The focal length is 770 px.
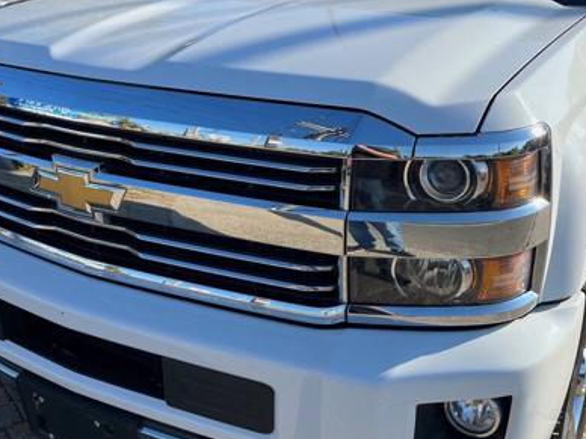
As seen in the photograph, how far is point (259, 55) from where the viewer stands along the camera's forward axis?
1.82 metres

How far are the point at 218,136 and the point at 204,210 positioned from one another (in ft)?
0.59

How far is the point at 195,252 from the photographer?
1830 mm

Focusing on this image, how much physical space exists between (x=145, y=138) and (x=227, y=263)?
0.35 metres

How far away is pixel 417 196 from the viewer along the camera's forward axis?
1624mm

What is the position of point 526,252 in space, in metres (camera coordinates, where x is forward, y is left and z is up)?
(1.70, -0.51, -0.07)

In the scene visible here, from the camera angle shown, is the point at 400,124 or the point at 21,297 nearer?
the point at 400,124

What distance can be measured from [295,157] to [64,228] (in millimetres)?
732

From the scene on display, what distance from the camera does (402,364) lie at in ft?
5.40

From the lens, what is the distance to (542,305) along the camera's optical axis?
1788 mm

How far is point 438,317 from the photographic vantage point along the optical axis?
169 cm

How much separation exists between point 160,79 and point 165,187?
10.2 inches

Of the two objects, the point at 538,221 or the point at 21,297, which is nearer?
the point at 538,221

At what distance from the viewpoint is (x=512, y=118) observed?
5.32 ft

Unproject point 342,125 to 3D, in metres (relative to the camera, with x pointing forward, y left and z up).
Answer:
(1.61, -0.10, 0.20)

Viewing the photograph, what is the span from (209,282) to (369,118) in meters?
0.56

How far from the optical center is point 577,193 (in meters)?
1.78

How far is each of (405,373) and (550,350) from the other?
0.34 metres

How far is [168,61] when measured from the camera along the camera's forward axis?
184cm

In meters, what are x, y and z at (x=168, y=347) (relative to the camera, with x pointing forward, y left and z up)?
(1.79, 0.29, -0.29)

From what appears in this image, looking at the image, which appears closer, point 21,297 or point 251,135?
point 251,135
